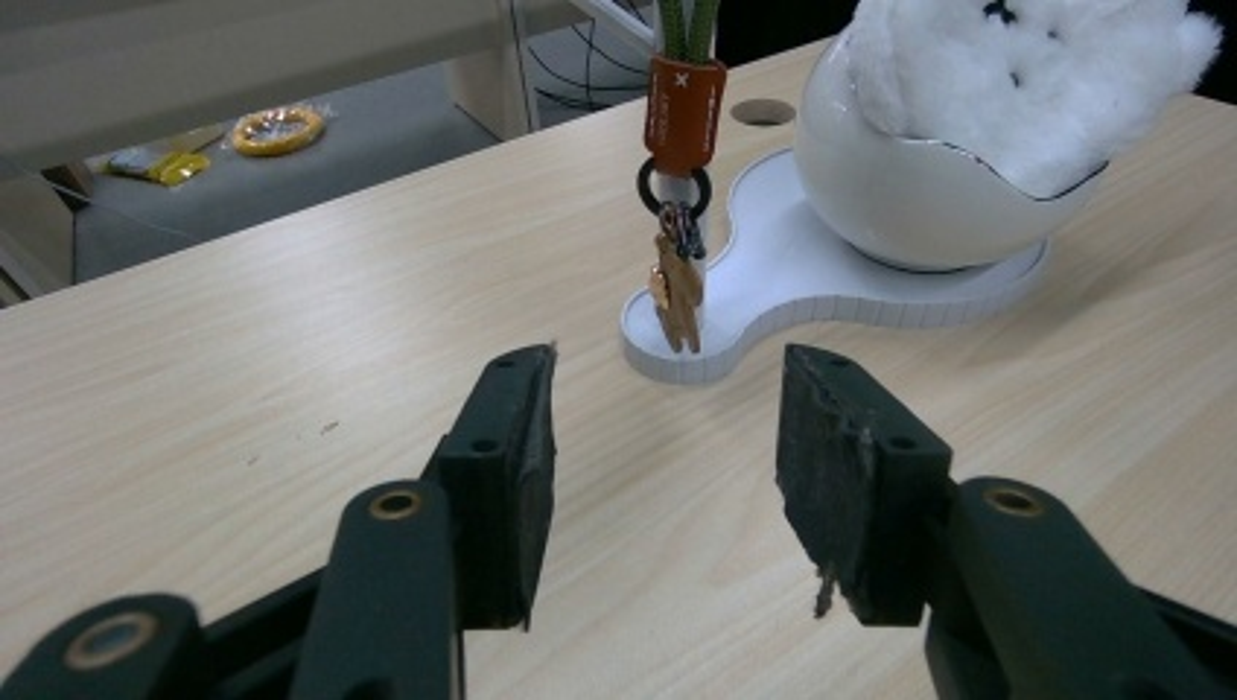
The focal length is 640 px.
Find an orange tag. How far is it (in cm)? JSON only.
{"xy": [687, 115], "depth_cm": 21.0}
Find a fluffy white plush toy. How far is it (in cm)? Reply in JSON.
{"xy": [1022, 74], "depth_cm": 26.1}
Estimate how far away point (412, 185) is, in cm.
43.3
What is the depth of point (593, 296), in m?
0.334
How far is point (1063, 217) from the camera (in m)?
0.266
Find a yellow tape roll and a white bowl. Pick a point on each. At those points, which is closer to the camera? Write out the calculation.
Yellow tape roll: at (275, 132), depth: about 199.6 cm
White bowl: at (920, 188), depth: about 25.5 cm
Comparison: 25.5 < 199.6
Closer to the camera: white bowl
